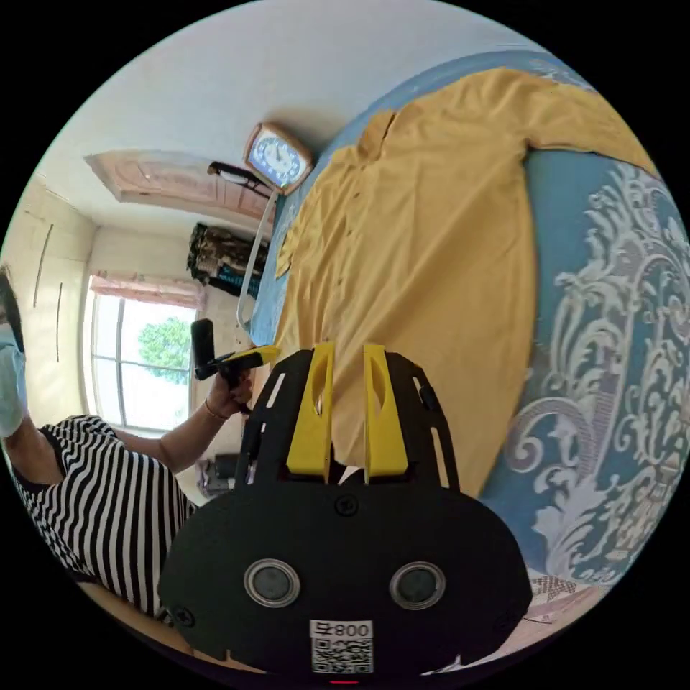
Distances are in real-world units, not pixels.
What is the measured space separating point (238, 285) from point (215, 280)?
1.113ft

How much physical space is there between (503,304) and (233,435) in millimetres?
4390

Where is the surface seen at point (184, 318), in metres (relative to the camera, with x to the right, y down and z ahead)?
(-2.703, -0.562, 2.696)

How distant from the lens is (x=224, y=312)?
116.87 inches

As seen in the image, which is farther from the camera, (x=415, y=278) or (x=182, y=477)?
(x=182, y=477)

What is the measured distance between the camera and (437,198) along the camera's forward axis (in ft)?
0.723

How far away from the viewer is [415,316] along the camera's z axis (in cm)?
24.4

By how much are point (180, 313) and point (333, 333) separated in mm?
3586

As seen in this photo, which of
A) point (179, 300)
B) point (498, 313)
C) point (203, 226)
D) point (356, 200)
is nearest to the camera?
point (498, 313)

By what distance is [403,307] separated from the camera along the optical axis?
0.255 m

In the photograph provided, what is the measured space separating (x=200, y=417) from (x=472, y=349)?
532mm

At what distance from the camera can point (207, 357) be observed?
34.1 centimetres

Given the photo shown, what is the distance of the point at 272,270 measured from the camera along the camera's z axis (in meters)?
0.950

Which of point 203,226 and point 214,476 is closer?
point 203,226

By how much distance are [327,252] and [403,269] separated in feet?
0.877

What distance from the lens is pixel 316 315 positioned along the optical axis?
0.450m

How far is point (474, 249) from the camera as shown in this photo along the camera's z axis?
0.186 m

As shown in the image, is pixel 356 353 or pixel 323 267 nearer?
pixel 356 353

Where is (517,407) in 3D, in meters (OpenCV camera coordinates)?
(0.153, 0.049, 0.140)

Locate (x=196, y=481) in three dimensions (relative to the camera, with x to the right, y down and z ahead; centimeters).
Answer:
(-290.4, 249.0, 277.7)

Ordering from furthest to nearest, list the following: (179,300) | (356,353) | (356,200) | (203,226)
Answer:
(179,300), (203,226), (356,200), (356,353)

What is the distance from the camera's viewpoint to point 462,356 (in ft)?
0.628

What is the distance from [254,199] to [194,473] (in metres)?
4.545
